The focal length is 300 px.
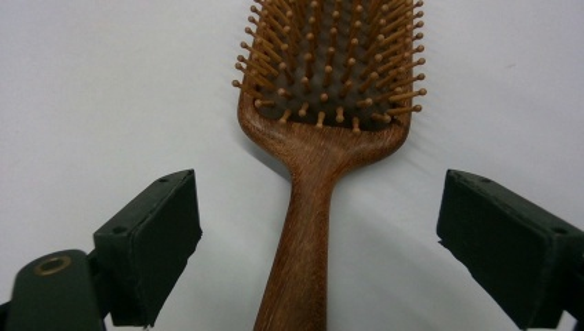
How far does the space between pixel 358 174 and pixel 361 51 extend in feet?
0.200

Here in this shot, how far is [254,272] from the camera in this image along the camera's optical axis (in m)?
0.131

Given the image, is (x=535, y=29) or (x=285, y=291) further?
(x=535, y=29)

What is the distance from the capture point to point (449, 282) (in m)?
0.127

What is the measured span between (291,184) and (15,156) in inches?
5.70

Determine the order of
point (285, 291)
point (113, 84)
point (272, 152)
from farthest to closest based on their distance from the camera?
1. point (113, 84)
2. point (272, 152)
3. point (285, 291)

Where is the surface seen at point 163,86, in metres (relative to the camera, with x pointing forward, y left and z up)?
(0.169, 0.073, 0.045)

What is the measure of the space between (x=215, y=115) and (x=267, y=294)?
95 millimetres

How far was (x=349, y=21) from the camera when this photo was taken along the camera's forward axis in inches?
6.21

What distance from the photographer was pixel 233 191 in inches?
5.72

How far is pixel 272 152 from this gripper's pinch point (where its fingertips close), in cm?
3.5

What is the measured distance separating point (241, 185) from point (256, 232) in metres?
0.024

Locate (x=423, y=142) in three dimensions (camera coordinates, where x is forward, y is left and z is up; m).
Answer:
(0.151, -0.067, 0.011)

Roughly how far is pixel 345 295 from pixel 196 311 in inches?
2.49

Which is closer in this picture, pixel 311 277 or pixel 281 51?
pixel 311 277

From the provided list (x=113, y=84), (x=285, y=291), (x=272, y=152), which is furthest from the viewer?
(x=113, y=84)

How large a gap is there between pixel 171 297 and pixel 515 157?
0.571 feet

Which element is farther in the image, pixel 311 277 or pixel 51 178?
pixel 51 178

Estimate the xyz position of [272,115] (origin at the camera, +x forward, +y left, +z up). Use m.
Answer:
(0.134, 0.009, 0.022)

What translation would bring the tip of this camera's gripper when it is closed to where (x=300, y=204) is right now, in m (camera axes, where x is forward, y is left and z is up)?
(0.015, 0.005, -0.010)

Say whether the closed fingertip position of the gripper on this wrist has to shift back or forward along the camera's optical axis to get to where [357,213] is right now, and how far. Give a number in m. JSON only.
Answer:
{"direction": "forward", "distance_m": 0.027}

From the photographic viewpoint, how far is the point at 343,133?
129mm

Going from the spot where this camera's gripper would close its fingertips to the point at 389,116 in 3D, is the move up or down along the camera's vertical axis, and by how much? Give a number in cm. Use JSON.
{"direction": "up", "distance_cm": 2.8}

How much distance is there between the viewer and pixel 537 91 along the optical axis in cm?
16.0

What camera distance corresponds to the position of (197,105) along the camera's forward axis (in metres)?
0.163

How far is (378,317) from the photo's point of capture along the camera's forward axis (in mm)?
123

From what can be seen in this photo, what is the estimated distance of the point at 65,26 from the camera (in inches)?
7.37
